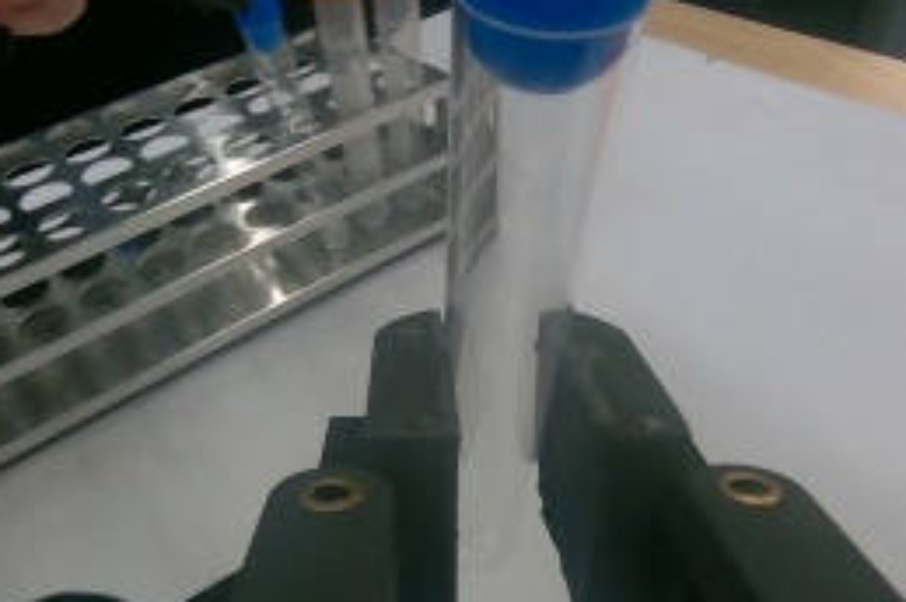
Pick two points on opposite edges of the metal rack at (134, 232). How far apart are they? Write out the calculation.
Physical size ≈ 11.4 cm
Edges: (66, 124), (193, 362)
Size in pixels = √((193 − 66)² + (362 − 124)²) = 270 px
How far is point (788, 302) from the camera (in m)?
0.29
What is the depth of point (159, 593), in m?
0.23
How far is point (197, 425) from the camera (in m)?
0.28
